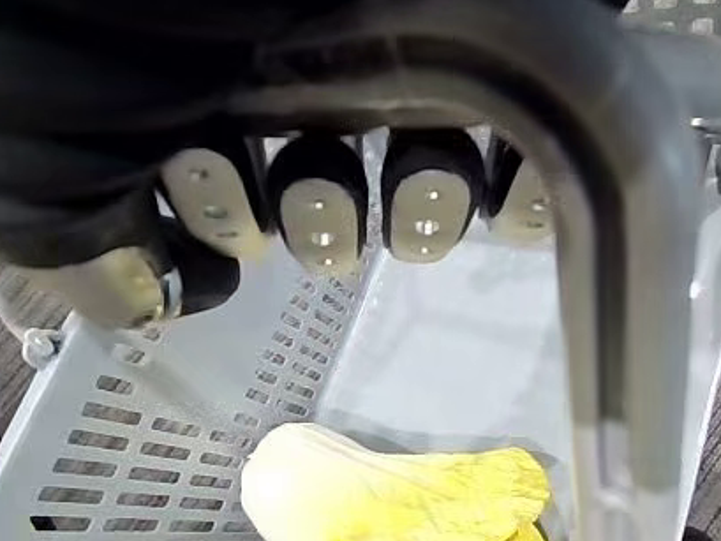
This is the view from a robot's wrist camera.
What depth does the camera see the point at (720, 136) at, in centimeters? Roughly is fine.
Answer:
11 cm.
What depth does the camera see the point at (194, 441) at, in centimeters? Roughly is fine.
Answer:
29 cm.
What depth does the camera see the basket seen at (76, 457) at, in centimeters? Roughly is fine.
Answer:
24 cm.
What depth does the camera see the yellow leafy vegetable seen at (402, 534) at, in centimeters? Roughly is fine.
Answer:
29 cm.
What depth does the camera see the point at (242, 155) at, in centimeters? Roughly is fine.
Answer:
8 cm.
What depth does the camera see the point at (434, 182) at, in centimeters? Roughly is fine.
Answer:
9 cm.
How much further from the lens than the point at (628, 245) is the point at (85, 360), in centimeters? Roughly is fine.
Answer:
18 cm.
